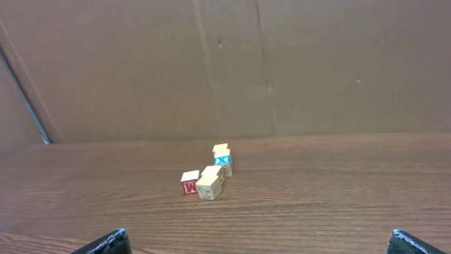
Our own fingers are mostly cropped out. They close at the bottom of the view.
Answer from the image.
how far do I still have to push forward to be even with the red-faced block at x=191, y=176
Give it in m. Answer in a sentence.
Depth-wise, along the approach, the red-faced block at x=191, y=176 lies in front of the fingers by 0.335 meters.
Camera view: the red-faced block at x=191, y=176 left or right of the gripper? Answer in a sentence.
To grasp the red-faced block at x=191, y=176, the jaws have to slide left.
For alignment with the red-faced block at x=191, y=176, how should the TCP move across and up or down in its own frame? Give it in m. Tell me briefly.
It's 0.120 meters to the left and 0.174 meters down.
